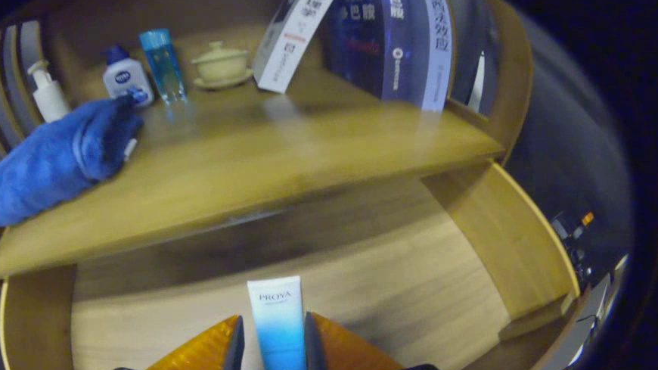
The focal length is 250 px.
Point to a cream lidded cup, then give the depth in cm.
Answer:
[221, 64], 26.9 cm

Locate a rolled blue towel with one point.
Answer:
[57,159]

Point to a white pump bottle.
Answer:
(48, 94)

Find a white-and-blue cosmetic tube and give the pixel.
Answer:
(278, 329)

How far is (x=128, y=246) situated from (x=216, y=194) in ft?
0.218

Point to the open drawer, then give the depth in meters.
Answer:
(405, 284), 0.212 meters

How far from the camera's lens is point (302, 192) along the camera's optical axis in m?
0.143

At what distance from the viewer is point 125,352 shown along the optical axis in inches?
4.56

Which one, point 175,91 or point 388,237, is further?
point 175,91

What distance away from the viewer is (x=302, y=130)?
199mm

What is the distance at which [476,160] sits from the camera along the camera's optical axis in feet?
0.674

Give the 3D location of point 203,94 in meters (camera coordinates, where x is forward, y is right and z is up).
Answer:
(0.295, -0.164, 0.153)

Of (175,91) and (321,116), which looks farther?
(175,91)

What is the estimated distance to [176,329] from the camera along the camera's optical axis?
15.0 centimetres

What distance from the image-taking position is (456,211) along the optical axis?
0.905ft

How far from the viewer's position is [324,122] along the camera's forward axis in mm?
212

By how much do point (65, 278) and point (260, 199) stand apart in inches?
10.78

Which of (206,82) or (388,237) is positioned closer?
(388,237)

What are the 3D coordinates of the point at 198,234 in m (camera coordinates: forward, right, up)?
(0.230, -0.136, -0.058)

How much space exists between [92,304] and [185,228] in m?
0.202

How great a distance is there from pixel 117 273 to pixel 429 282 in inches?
13.03

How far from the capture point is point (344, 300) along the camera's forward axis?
0.195 metres

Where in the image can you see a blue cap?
(115, 54)
